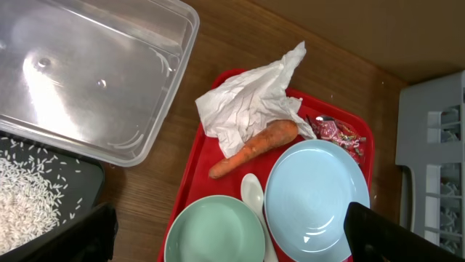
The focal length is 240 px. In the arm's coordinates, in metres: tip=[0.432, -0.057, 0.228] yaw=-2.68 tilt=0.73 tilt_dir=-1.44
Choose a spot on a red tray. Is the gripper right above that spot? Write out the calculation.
Red tray: pixel (199, 186)
Going straight down, the gripper lands at: (182, 193)
Error right in the image ≈ 0.023 m
Error up in the image ≈ 0.009 m
Image right, in the arm's axes = (cos(yaw), sin(yaw)) = (cos(-2.68), sin(-2.68)) = (-0.895, -0.445)
Image up, in the arm's axes = (-sin(yaw), cos(yaw)) = (0.445, -0.895)
Move = error right * image right + error up * image up = 0.023 * (-0.895, -0.445) + 0.009 * (0.445, -0.895) = (-0.017, -0.018) m
New position = tip + move = (0.432, -0.057) + (-0.017, -0.018) = (0.415, -0.075) m
Length of the move = sqrt((-0.017)^2 + (-0.018)^2) = 0.025 m
Lined up (within 0.02 m)? 0.025 >= 0.02, so no
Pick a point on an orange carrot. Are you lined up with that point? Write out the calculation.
Orange carrot: pixel (278, 134)
Going straight down, the gripper lands at: (182, 193)
Error right in the image ≈ 0.127 m
Error up in the image ≈ 0.082 m
Image right, in the arm's axes = (cos(yaw), sin(yaw)) = (cos(-2.68), sin(-2.68)) = (-0.895, -0.445)
Image up, in the arm's axes = (-sin(yaw), cos(yaw)) = (0.445, -0.895)
Move = error right * image right + error up * image up = 0.127 * (-0.895, -0.445) + 0.082 * (0.445, -0.895) = (-0.077, -0.130) m
New position = tip + move = (0.432, -0.057) + (-0.077, -0.130) = (0.355, -0.187) m
Length of the move = sqrt((-0.077)^2 + (-0.130)^2) = 0.151 m
Lined up (within 0.02 m)? 0.151 >= 0.02, so no
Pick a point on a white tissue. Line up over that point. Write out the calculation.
White tissue: pixel (249, 102)
Going straight down, the gripper lands at: (182, 193)
Error right in the image ≈ 0.086 m
Error up in the image ≈ 0.128 m
Image right, in the arm's axes = (cos(yaw), sin(yaw)) = (cos(-2.68), sin(-2.68)) = (-0.895, -0.445)
Image up, in the arm's axes = (-sin(yaw), cos(yaw)) = (0.445, -0.895)
Move = error right * image right + error up * image up = 0.086 * (-0.895, -0.445) + 0.128 * (0.445, -0.895) = (-0.020, -0.153) m
New position = tip + move = (0.432, -0.057) + (-0.020, -0.153) = (0.412, -0.210) m
Length of the move = sqrt((-0.020)^2 + (-0.153)^2) = 0.154 m
Lined up before the move (within 0.02 m)? 0.154 >= 0.02, so no
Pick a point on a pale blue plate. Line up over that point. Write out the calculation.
Pale blue plate: pixel (317, 182)
Going straight down, the gripper lands at: (182, 193)
Error right in the image ≈ 0.211 m
Error up in the image ≈ 0.017 m
Image right, in the arm's axes = (cos(yaw), sin(yaw)) = (cos(-2.68), sin(-2.68)) = (-0.895, -0.445)
Image up, in the arm's axes = (-sin(yaw), cos(yaw)) = (0.445, -0.895)
Move = error right * image right + error up * image up = 0.211 * (-0.895, -0.445) + 0.017 * (0.445, -0.895) = (-0.181, -0.109) m
New position = tip + move = (0.432, -0.057) + (-0.181, -0.109) = (0.251, -0.166) m
Length of the move = sqrt((-0.181)^2 + (-0.109)^2) = 0.211 m
Lined up before the move (within 0.02 m)? 0.211 >= 0.02, so no
